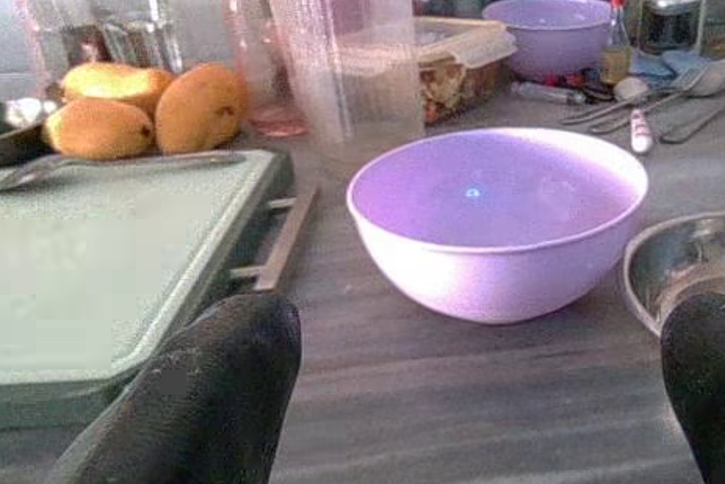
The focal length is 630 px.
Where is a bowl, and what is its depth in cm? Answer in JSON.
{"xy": [494, 224], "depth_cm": 34.2}
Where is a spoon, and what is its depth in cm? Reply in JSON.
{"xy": [41, 168], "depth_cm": 47.3}
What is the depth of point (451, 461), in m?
0.236
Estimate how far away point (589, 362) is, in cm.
27.2
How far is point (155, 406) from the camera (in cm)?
6.6
